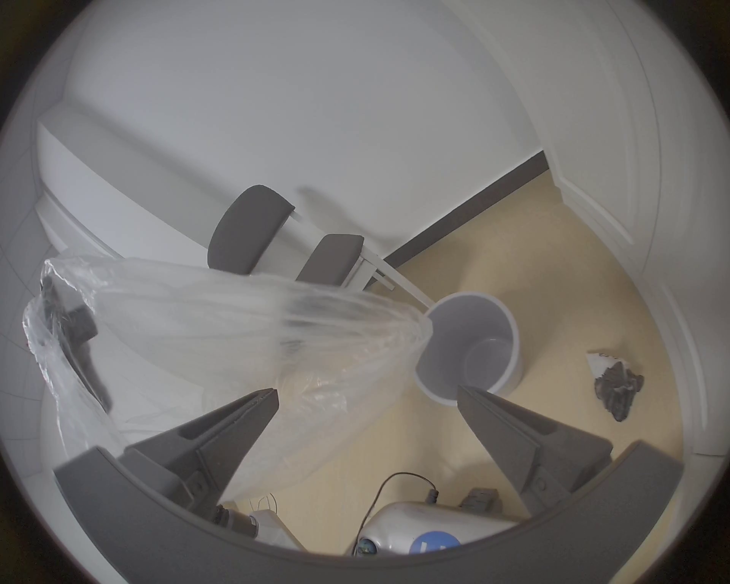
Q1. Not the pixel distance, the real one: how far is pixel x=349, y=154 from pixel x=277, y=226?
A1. 379 mm

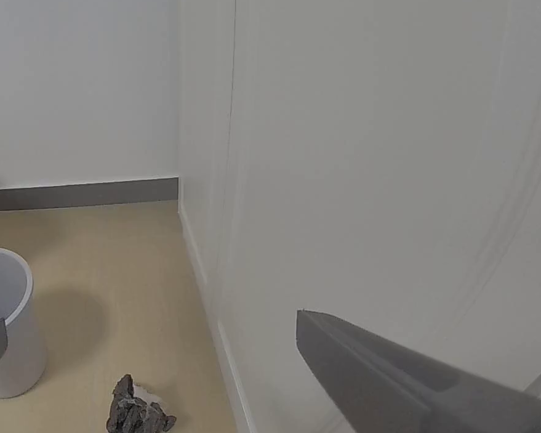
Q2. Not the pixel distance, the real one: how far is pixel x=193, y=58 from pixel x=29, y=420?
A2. 776 mm

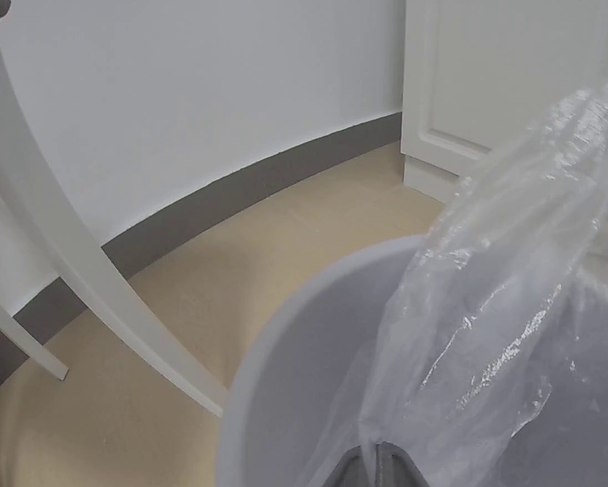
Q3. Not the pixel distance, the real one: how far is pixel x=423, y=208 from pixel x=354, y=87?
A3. 386 mm

